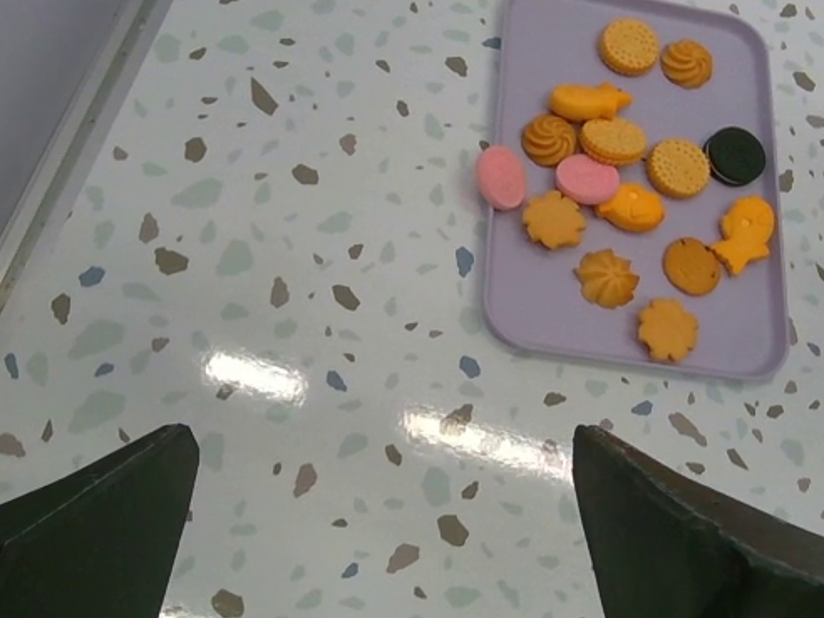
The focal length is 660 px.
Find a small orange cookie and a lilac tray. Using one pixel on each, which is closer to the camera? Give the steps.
Small orange cookie: at (553, 220), depth ~ 44.6 cm
Lilac tray: at (553, 19), depth ~ 51.5 cm
Compare the depths: 44.6 < 51.5
Closer: small orange cookie
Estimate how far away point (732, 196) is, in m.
0.489
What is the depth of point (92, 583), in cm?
9.9
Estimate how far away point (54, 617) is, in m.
0.089
